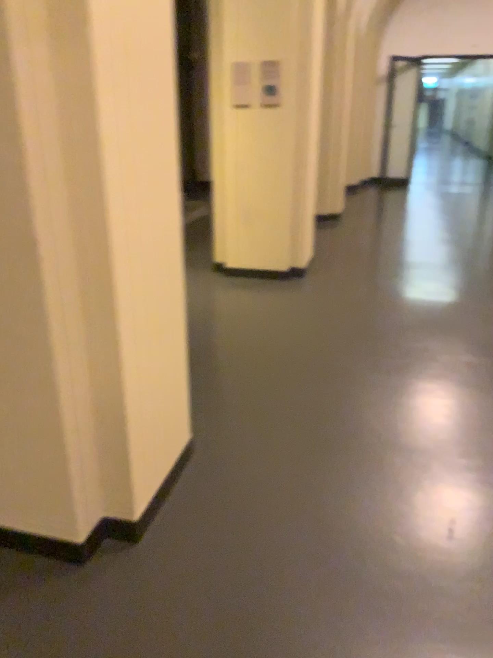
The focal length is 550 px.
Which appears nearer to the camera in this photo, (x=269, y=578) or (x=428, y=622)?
(x=428, y=622)

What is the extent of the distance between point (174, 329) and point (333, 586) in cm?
102

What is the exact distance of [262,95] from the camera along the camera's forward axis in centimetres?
430

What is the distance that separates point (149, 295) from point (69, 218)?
51 cm

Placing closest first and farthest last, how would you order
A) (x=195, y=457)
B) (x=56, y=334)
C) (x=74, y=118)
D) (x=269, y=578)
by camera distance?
(x=74, y=118) → (x=56, y=334) → (x=269, y=578) → (x=195, y=457)

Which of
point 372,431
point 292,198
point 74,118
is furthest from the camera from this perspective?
point 292,198

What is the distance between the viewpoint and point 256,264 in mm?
4754

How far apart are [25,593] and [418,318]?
305 cm

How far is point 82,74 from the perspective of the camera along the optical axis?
143 centimetres

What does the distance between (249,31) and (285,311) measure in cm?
214

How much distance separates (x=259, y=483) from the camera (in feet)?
7.24

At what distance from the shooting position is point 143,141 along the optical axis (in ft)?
5.92

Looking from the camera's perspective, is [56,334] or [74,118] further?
[56,334]

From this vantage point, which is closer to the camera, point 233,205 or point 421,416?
point 421,416

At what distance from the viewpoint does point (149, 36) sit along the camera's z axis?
1628 millimetres

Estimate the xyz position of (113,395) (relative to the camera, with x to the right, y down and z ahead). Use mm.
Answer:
(-409, 228, 1713)

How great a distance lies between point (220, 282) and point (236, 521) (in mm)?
2894

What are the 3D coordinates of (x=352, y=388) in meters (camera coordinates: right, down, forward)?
(0.57, 0.35, 2.96)

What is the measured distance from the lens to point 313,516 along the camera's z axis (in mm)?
2027

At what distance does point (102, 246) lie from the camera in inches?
63.3

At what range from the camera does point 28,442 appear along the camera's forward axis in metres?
1.72

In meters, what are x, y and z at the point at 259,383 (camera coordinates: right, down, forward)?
(0.08, 0.33, 3.02)

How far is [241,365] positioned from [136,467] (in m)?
1.39
